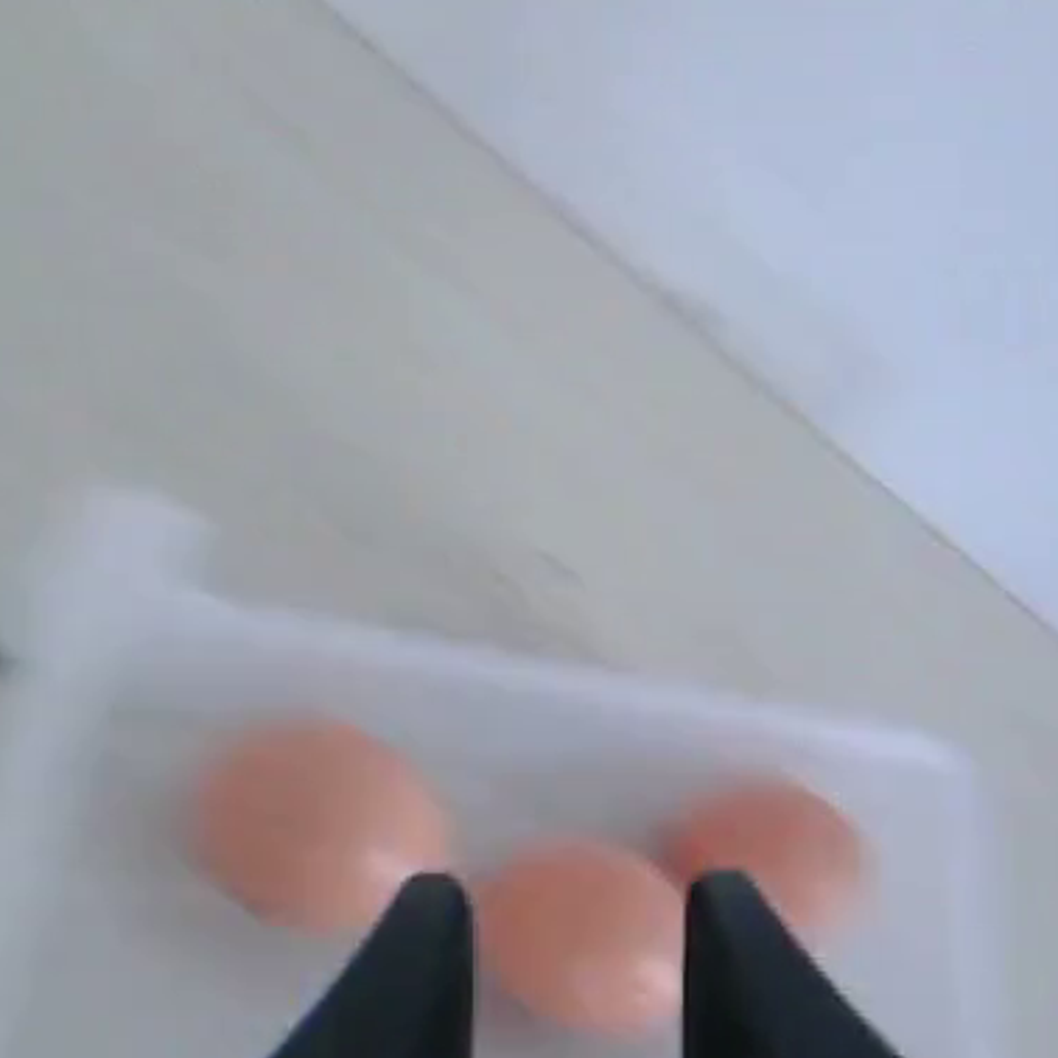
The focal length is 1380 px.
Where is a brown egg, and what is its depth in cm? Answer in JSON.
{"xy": [312, 824], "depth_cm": 28.0}
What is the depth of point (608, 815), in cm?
36.6
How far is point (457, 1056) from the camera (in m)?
0.10
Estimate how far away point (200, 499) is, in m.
0.33
